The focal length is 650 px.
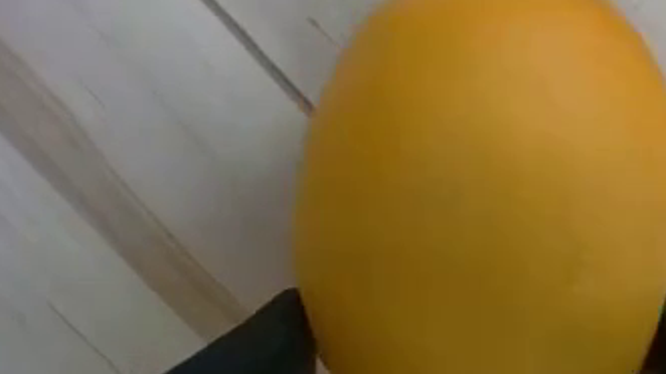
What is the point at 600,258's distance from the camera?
0.075 meters

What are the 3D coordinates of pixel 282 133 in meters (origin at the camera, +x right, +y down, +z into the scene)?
(-0.009, -0.010, 0.132)

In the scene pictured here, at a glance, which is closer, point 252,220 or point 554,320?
point 554,320

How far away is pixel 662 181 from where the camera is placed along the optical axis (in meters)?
0.078

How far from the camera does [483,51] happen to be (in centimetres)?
7.7

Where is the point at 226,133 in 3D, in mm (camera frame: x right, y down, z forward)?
(-20, -10, 132)

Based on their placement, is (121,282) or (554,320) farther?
(121,282)

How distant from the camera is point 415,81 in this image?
80 millimetres

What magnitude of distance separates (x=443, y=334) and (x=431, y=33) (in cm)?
3.7

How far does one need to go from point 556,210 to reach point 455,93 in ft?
0.060

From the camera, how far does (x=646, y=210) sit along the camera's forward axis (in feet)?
0.251

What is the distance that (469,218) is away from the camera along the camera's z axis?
76mm

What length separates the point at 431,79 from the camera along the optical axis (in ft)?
0.259

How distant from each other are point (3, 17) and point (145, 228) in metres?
0.047

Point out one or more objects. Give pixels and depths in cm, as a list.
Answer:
- yellow lemon-shaped fruit (485, 200): 7.6 cm

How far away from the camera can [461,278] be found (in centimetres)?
7.8

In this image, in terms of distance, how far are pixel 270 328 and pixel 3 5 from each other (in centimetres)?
8.6

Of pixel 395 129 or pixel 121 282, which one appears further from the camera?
pixel 121 282
